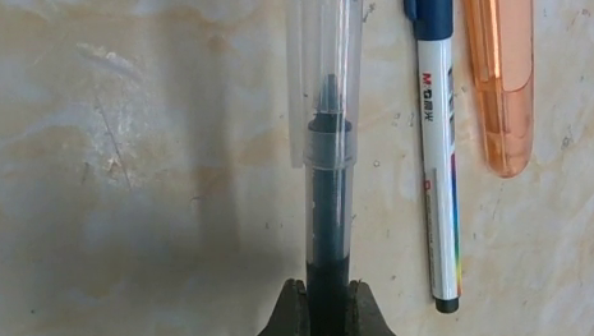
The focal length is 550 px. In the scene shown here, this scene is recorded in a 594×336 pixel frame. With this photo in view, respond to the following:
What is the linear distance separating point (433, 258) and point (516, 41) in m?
0.078

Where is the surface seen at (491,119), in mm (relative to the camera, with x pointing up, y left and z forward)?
(17, -69, 193)

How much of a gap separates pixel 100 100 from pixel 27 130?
15 millimetres

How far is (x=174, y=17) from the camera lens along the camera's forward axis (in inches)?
4.76

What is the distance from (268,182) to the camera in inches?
5.70

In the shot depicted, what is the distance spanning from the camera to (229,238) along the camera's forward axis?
140 millimetres

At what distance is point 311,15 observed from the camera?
0.352ft

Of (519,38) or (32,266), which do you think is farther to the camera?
(519,38)

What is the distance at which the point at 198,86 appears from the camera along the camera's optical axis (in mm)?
127

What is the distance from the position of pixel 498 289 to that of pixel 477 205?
5.1cm

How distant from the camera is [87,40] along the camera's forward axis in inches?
4.36

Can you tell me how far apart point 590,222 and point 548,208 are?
0.057m

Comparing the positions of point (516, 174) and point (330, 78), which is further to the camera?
point (516, 174)

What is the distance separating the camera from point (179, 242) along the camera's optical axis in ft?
0.431

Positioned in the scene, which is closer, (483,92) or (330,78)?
(330,78)

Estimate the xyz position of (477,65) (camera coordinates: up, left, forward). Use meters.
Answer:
(0.034, -0.060, 0.185)

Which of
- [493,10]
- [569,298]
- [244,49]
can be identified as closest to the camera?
[244,49]

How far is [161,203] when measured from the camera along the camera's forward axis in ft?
0.416

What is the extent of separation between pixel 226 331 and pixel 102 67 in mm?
74

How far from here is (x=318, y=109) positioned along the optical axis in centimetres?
11.1

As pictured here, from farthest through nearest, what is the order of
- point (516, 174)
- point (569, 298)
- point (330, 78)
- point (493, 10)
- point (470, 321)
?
1. point (569, 298)
2. point (470, 321)
3. point (516, 174)
4. point (493, 10)
5. point (330, 78)

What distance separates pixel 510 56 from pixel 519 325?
0.470 feet

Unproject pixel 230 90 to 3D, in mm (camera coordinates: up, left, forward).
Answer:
(18, 15, 133)
